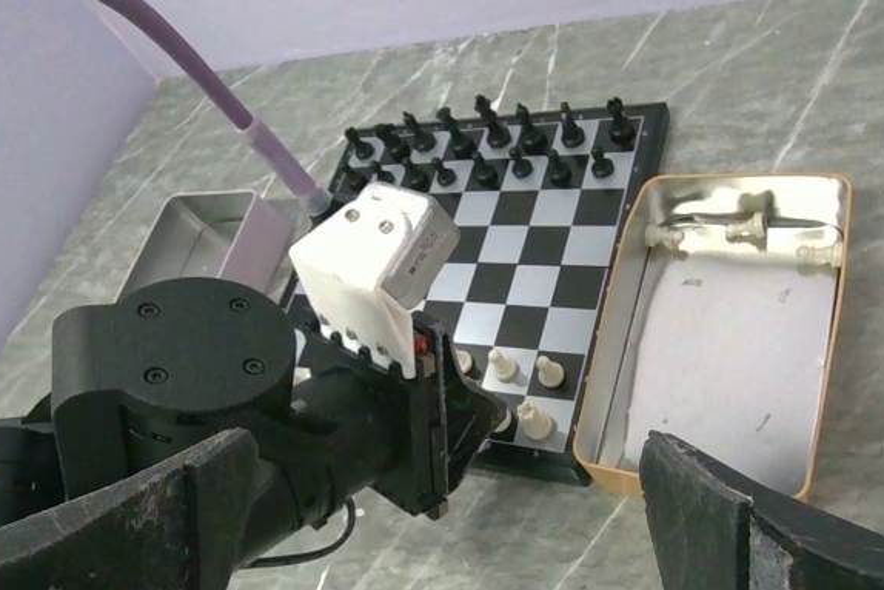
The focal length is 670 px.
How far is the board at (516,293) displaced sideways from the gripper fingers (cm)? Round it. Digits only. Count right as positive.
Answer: 3
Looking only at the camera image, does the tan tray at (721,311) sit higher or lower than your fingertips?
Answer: higher
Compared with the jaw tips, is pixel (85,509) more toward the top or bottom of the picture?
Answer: bottom
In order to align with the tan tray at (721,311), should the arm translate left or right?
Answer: right
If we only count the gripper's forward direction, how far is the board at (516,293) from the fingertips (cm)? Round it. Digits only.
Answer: 25
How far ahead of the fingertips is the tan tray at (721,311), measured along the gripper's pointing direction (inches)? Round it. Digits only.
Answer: 8
